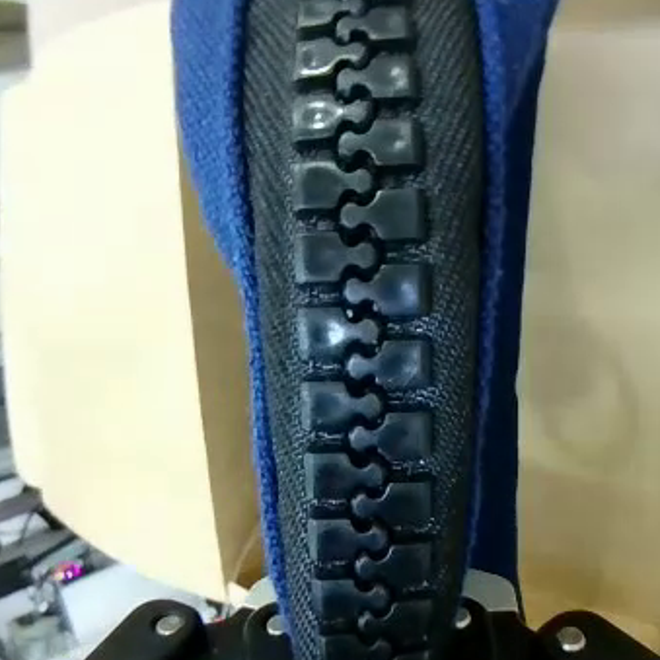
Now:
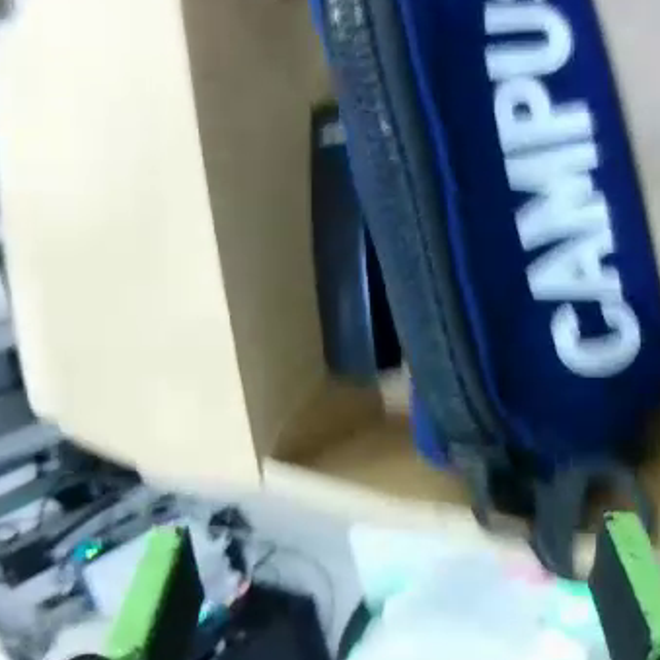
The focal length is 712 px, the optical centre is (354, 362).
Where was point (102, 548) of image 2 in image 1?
[80, 571]
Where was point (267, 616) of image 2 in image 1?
hidden
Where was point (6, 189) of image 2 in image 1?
[4, 261]
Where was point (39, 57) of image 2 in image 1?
[41, 142]
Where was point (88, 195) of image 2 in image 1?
[79, 295]
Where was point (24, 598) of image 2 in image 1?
out of view
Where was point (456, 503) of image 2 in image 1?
hidden
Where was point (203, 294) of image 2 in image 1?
[183, 421]
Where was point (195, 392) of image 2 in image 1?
[170, 507]
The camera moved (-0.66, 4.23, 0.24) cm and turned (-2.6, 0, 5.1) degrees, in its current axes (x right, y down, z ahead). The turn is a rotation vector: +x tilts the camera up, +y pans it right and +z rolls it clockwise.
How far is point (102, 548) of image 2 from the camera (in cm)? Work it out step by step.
Same point in image 1: (80, 571)
Lens distortion: too large to triangulate
Depth by eye ≈ 183.8 cm
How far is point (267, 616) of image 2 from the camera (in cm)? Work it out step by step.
Same point in image 1: hidden, so can't triangulate
Depth by eye ≈ 183.4 cm
